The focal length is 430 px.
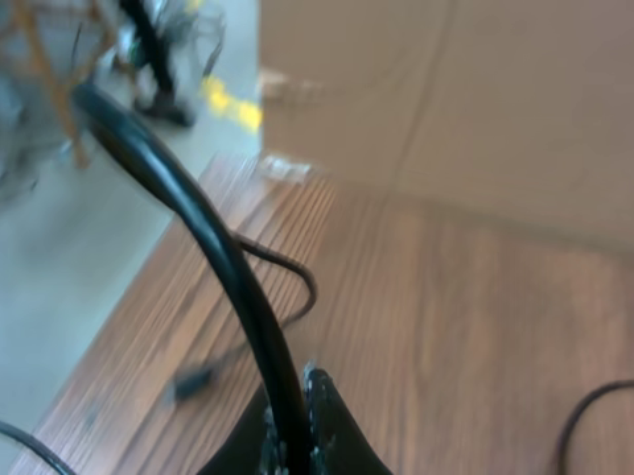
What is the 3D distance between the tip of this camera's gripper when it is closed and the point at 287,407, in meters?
0.02

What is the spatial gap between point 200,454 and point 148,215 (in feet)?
4.55

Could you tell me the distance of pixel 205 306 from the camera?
0.37 meters

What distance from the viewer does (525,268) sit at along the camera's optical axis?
0.42 metres

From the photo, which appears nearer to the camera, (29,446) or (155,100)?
(29,446)

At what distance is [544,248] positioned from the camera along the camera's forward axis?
440 millimetres

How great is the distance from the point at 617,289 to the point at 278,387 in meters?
0.45

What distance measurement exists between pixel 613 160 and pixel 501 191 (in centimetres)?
9.4

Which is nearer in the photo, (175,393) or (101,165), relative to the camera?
(175,393)

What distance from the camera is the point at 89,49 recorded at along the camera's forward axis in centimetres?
192.6

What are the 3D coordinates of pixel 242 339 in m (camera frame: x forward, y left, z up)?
(0.355, 0.062, -0.085)

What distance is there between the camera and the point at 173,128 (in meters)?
1.86

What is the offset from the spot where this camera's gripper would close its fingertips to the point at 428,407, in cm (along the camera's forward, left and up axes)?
(23.8, -9.0, -9.7)

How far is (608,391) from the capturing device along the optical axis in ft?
1.15

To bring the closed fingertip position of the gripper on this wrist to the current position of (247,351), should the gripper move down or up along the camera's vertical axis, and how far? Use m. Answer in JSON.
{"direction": "down", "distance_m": 0.059}

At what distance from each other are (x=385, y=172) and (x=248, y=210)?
5.76 inches

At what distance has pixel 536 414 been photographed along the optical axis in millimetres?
335

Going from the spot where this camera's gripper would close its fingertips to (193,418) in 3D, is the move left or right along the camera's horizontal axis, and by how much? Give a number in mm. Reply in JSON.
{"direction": "left", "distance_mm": 88}

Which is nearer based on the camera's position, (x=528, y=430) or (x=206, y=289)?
(x=528, y=430)

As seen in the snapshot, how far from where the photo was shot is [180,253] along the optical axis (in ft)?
1.32

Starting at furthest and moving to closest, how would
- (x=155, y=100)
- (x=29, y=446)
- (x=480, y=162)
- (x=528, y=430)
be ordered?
(x=155, y=100) > (x=480, y=162) > (x=528, y=430) > (x=29, y=446)

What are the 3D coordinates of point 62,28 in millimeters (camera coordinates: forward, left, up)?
(1973, 1199, 988)

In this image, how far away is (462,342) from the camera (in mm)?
368

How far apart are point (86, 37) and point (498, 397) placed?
2.29 metres

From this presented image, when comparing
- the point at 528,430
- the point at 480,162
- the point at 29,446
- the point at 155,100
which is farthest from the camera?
the point at 155,100

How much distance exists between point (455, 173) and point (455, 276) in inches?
3.97

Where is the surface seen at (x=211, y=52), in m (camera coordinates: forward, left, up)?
(2.214, 0.548, 0.966)
